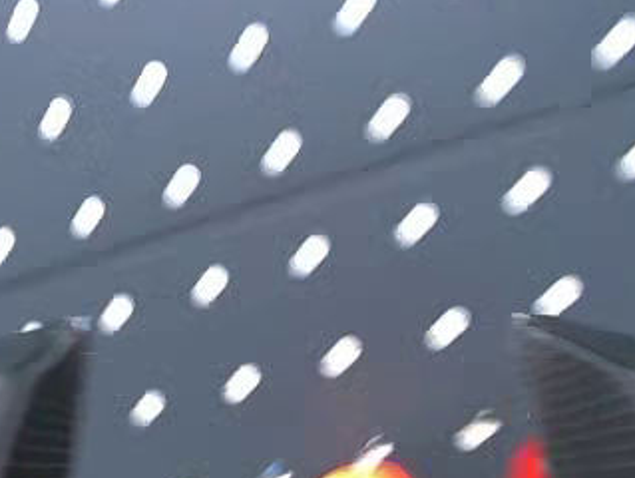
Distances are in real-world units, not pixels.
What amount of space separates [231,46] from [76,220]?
5.2 cm

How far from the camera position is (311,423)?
0.17 meters

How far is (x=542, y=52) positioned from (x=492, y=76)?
0.033 ft

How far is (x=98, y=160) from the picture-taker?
6.81 inches

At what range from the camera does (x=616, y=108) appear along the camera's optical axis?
0.16 m

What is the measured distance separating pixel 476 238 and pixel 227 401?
63 millimetres

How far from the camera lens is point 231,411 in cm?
16.9

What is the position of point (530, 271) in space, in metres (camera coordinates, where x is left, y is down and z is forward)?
(-0.042, 0.007, 0.161)

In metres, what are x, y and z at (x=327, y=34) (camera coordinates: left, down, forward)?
(-0.002, -0.042, 0.165)

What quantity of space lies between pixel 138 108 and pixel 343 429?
3.24 inches

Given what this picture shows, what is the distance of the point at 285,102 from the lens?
0.546 ft

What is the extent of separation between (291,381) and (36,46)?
0.09m

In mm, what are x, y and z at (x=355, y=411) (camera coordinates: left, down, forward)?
(-8, 36, 166)

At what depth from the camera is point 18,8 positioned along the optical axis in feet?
0.57

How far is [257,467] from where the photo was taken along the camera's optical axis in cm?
16.7

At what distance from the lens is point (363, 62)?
164mm

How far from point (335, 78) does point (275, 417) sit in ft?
0.24

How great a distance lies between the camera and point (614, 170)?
158mm
